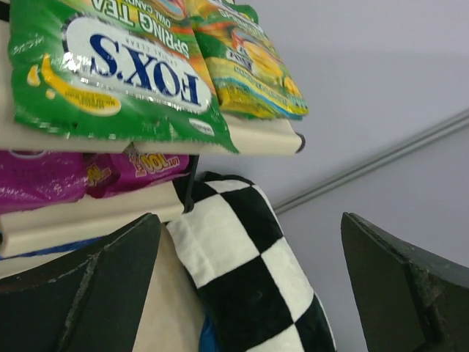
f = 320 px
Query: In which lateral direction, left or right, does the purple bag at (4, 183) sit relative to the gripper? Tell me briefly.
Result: Confirmed: left.
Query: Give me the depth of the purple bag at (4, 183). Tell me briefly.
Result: 23.5 cm or so.
